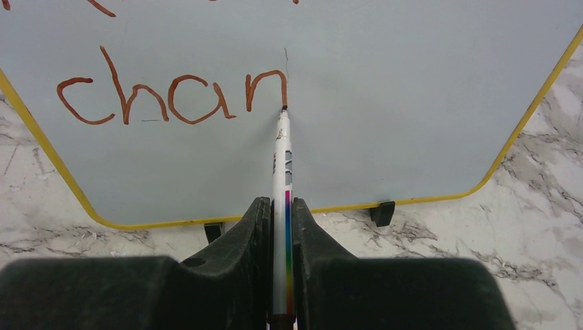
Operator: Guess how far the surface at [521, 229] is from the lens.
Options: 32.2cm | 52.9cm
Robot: 32.2cm
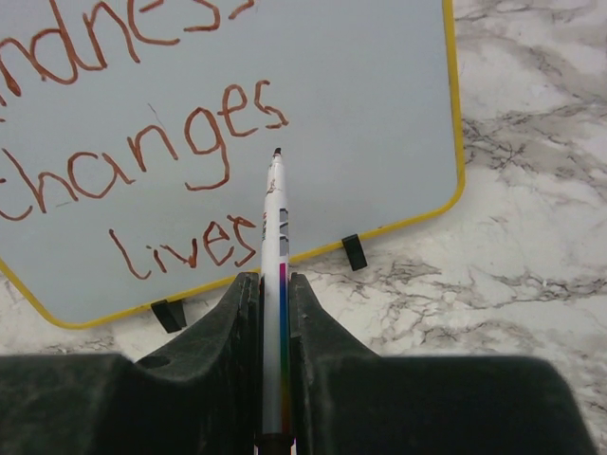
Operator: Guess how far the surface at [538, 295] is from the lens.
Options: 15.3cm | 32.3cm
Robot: 32.3cm
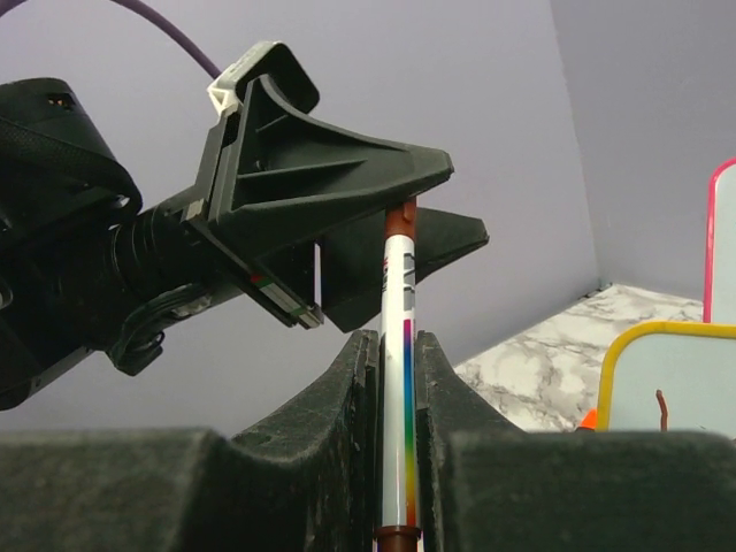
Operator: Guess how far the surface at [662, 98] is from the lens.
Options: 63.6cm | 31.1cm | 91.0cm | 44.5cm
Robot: 63.6cm
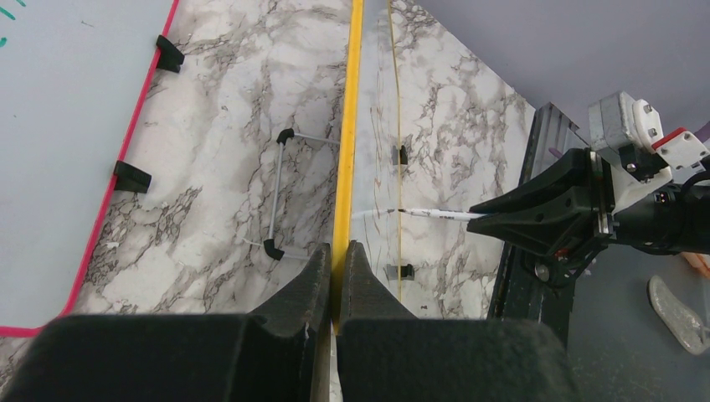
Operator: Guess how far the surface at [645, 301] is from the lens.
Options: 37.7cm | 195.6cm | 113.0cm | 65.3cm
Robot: 65.3cm
